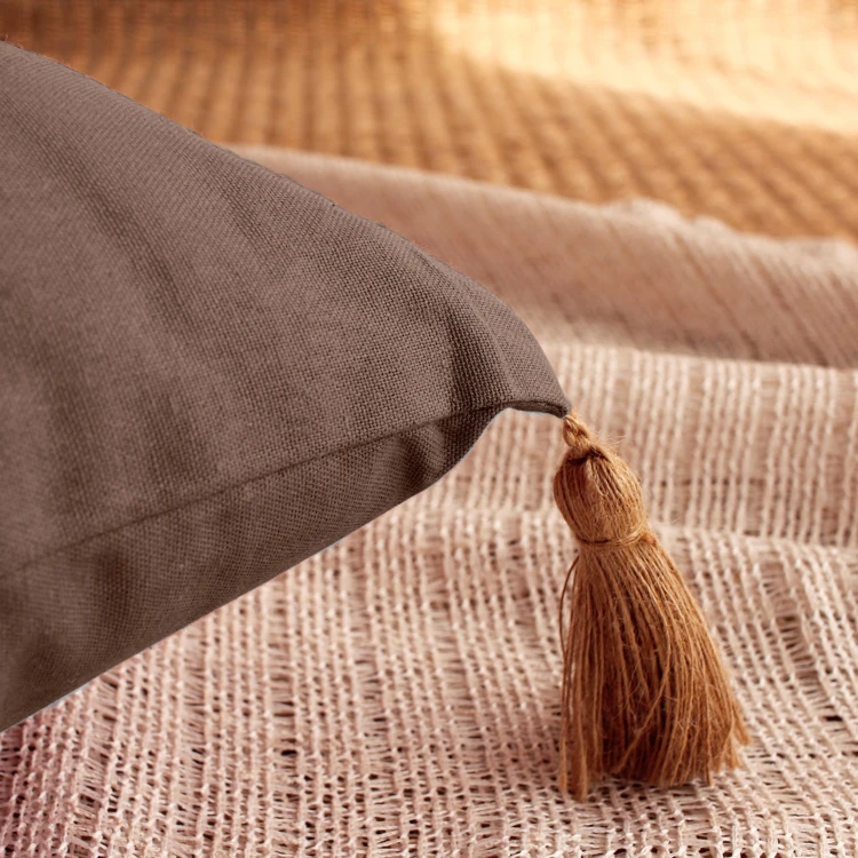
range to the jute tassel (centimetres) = 32.8
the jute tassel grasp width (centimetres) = 3.2
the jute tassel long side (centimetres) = 8.5
